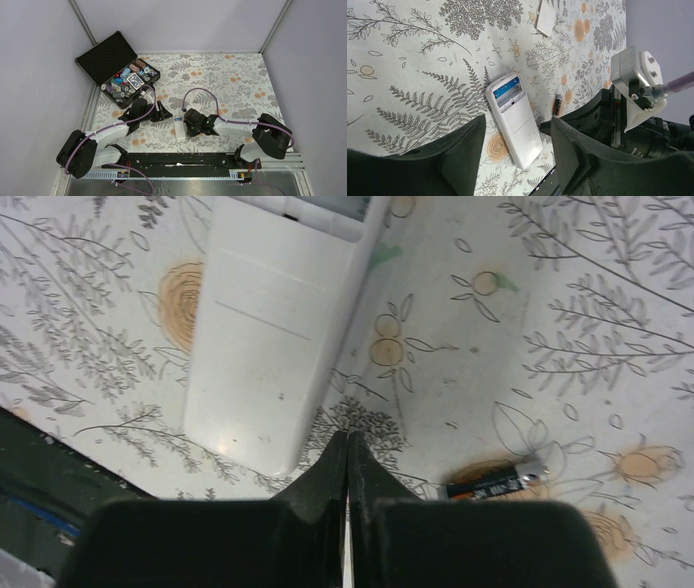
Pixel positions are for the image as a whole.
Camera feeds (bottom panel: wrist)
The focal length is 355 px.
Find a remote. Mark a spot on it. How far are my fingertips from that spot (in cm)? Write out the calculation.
Where the fingertips would meet: pixel (348, 439), depth ≈ 14.9 cm
Remote: pixel (270, 360), depth ≈ 12.9 cm
Forward = object depth - fingertip depth = 12.9 - 14.9 = -2.0 cm
Right of the fingertips ≈ -2.8 cm
Down from the fingertips ≈ -3.1 cm
Total distance = sqrt(forward^2 + right^2 + down^2) = sqrt((-2.0)^2 + (-2.8)^2 + (-3.1)^2) = 4.6 cm
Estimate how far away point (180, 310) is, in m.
0.15
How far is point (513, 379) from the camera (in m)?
0.13
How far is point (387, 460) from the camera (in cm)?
15.4
